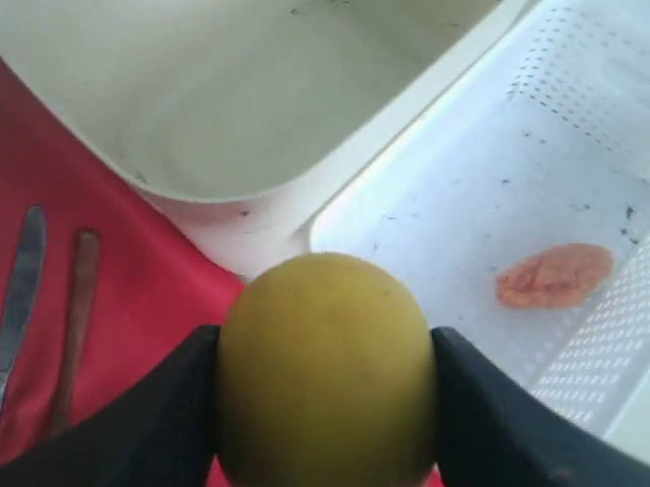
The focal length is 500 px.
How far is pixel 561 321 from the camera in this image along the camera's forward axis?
29.5 centimetres

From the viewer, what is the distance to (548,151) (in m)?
0.333

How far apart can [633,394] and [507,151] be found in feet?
0.580

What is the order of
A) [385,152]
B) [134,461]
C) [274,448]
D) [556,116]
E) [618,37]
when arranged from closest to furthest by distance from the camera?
[134,461] < [274,448] < [385,152] < [618,37] < [556,116]

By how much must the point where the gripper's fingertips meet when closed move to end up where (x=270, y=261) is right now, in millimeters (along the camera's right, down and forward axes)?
(-27, -12, 144)

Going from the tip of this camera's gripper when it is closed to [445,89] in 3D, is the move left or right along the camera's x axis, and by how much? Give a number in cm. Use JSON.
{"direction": "right", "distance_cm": 6.2}

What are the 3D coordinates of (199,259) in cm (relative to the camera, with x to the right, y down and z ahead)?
(-7.3, 2.1, 29.5)

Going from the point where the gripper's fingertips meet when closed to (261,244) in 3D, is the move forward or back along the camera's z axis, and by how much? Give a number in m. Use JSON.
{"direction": "forward", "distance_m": 0.108}

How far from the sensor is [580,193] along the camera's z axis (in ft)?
1.059

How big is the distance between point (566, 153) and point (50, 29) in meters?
0.372

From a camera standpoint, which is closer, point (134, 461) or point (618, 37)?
point (134, 461)

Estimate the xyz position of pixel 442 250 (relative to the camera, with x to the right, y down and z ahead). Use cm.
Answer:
(7.4, 1.7, 31.0)

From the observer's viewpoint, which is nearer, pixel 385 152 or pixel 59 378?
pixel 385 152

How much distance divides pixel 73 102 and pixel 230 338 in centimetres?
30.2

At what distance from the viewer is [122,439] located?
71 millimetres

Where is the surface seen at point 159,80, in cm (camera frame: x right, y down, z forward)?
(-11.1, -9.8, 34.5)

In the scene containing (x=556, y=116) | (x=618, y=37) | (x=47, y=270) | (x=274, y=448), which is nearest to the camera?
(x=274, y=448)

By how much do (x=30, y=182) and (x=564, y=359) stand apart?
1.105 feet

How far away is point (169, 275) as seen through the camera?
0.297 m

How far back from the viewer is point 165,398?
0.083 meters

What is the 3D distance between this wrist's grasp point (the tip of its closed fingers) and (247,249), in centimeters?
12.1

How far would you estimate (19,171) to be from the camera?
32.4 centimetres

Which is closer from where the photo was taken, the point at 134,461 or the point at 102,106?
the point at 134,461

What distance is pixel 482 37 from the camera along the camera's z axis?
0.225 m

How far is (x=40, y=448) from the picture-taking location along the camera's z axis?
0.226 feet

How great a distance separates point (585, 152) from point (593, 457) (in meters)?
0.309

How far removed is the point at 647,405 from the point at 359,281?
10.32 inches
